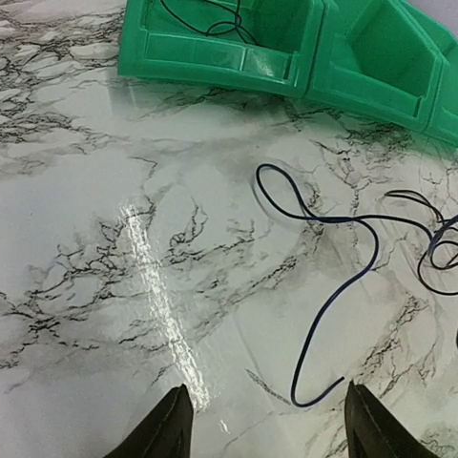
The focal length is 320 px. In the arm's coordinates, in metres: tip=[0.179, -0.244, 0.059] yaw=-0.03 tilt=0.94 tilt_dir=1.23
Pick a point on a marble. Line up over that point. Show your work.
Marble: at (127, 267)
Where the gripper would land: (227, 395)
Gap right in the image ≈ -0.050 m
Gap up in the image ≈ 0.057 m
Image right, in the arm's axes = (cos(yaw), sin(yaw)) = (cos(-0.03), sin(-0.03)) = (1.000, -0.030)
Image up, in the arm's axes = (-sin(yaw), cos(yaw)) = (0.030, 1.000)
Move = gap right × image right + gap up × image up = -0.050 × (1.000, -0.030) + 0.057 × (0.030, 1.000) = (-0.048, 0.059) m
New position = tip + move = (0.179, -0.244) + (-0.048, 0.059) = (0.131, -0.185) m
Distance to move = √((-0.048)² + 0.059²) = 0.076 m
Already lined up (within 0.02 m)? 0.076 ≥ 0.02, so no
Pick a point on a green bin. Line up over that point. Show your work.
Green bin: at (158, 50)
Where the gripper would land: (227, 395)
Gap right in the image ≈ -0.059 m
Gap up in the image ≈ 0.172 m
Image right, in the arm's axes = (cos(yaw), sin(yaw)) = (cos(-0.03), sin(-0.03)) = (1.000, -0.030)
Image up, in the arm's axes = (-sin(yaw), cos(yaw)) = (0.030, 1.000)
Move = gap right × image right + gap up × image up = -0.059 × (1.000, -0.030) + 0.172 × (0.030, 1.000) = (-0.054, 0.174) m
New position = tip + move = (0.179, -0.244) + (-0.054, 0.174) = (0.125, -0.070) m
Distance to move = √((-0.054)² + 0.174²) = 0.182 m
Already lined up (within 0.02 m)? 0.182 ≥ 0.02, so no
